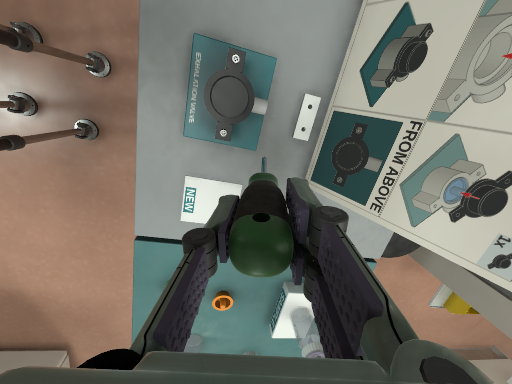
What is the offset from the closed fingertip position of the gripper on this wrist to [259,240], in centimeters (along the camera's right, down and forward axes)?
(-0.2, 0.4, -3.7)

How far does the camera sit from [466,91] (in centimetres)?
22.5

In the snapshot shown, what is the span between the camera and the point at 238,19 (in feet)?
0.947

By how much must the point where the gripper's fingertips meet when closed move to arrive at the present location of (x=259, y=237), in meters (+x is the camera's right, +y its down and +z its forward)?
(-0.002, 0.003, -0.037)

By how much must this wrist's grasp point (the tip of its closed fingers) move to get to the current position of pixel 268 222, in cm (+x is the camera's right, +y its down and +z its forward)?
(0.2, -0.3, -3.2)

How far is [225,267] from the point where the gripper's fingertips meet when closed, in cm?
36.0

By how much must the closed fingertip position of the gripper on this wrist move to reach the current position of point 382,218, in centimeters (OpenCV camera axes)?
(17.4, 2.0, 16.6)

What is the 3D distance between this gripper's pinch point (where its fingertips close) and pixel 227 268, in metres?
0.362

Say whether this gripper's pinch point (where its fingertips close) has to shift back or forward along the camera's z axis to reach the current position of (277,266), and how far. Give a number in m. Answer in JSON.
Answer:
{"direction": "back", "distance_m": 0.032}

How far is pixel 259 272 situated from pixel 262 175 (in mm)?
91

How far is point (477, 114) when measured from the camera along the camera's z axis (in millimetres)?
220

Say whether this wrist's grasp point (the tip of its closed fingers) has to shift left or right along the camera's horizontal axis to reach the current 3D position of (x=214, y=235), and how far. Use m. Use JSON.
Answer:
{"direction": "left", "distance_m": 0.023}

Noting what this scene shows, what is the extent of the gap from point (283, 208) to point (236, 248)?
3.6cm

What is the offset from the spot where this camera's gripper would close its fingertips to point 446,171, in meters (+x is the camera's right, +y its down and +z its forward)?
(0.215, -0.041, 0.112)

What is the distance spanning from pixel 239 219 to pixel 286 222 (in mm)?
23

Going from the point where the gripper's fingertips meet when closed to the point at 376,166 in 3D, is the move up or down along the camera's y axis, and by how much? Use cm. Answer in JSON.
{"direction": "up", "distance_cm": 5.3}

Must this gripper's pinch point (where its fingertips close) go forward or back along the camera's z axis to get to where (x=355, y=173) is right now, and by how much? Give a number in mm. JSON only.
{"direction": "forward", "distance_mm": 191}

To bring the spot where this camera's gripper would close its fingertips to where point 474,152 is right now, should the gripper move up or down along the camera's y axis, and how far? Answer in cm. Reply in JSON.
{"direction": "up", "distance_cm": 5.9}

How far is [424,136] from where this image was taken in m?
0.254

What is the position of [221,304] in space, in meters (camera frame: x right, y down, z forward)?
(-0.075, 0.243, 0.455)
